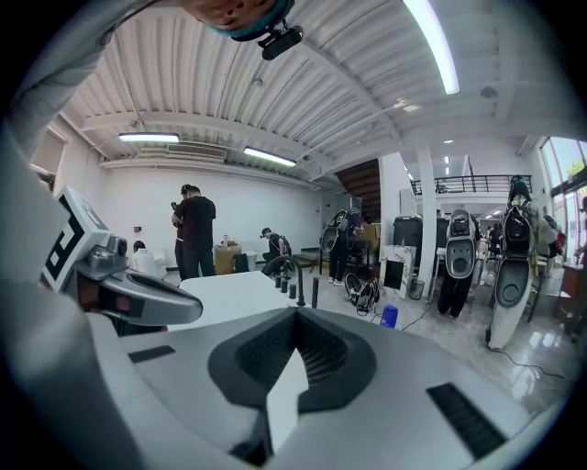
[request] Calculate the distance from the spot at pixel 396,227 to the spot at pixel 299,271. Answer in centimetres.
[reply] My estimate is 265.8 centimetres.
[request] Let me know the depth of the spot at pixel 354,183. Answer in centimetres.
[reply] The camera is 382.4 centimetres from the spot at pixel 354,183.
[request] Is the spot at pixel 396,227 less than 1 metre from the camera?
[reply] No.
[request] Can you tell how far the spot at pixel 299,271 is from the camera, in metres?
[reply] Approximately 0.777 metres.
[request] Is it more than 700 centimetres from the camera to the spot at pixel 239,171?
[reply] No.
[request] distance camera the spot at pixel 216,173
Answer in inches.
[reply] Close to 127.0 inches.
